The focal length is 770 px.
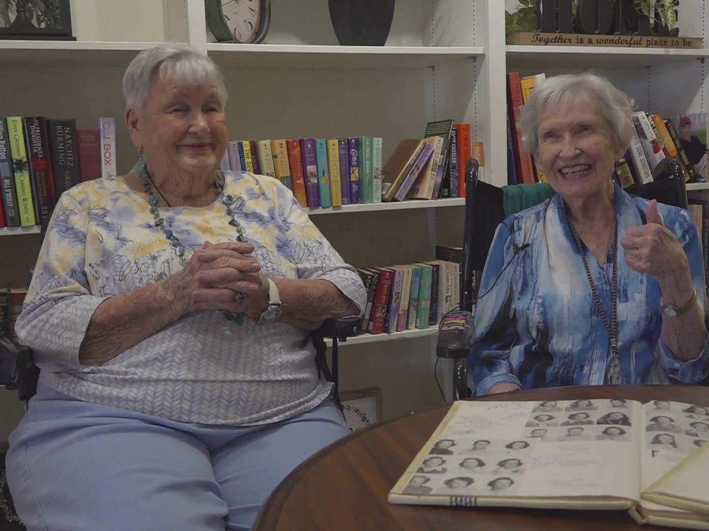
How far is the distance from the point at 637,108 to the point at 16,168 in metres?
2.27

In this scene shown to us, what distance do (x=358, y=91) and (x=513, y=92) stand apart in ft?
1.81

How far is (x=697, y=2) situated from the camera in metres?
2.76

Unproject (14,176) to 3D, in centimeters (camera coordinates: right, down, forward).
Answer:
(-90, -24, 208)

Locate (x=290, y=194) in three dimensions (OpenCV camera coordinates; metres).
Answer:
(-0.16, -0.17, 1.89)

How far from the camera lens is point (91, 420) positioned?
1.47m

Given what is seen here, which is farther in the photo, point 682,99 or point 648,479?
point 682,99

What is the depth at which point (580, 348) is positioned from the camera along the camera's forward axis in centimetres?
162

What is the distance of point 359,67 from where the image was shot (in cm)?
266

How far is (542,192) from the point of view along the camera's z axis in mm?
1983

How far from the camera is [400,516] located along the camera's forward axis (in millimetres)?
860

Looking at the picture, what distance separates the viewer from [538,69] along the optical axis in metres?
2.92

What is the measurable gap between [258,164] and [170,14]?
541 mm

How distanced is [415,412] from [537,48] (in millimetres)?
1649

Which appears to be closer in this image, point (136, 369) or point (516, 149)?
point (136, 369)

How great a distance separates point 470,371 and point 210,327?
22.9 inches

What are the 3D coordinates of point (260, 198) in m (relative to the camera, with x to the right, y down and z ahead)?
(-0.22, -0.16, 1.83)

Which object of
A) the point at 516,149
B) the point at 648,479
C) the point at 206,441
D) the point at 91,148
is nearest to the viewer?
the point at 648,479

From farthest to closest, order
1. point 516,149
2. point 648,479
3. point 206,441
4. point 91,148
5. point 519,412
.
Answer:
point 516,149 > point 91,148 > point 206,441 > point 519,412 > point 648,479

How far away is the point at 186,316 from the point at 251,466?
34 centimetres

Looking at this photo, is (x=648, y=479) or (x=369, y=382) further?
(x=369, y=382)

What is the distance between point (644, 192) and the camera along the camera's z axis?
2.00 meters

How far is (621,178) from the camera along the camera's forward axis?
2.64 m
